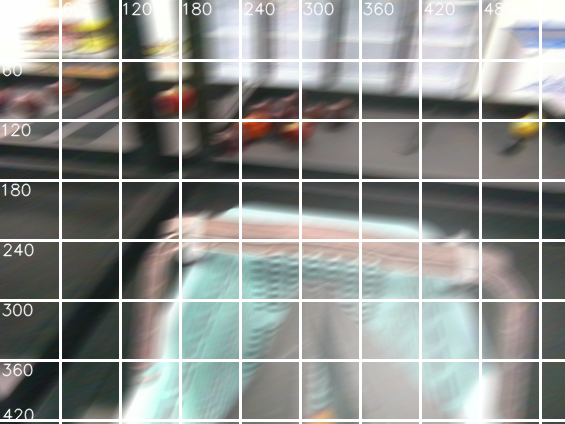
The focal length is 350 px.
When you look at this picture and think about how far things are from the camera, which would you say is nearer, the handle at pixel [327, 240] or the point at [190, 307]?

The handle at pixel [327, 240]

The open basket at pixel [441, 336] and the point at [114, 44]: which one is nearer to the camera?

The open basket at pixel [441, 336]

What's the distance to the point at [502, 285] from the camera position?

24.6 cm

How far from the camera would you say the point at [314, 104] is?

150.5 cm

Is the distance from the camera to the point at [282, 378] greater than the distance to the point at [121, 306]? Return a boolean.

False

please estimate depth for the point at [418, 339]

39.9 cm

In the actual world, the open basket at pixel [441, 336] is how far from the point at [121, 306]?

47.3 cm

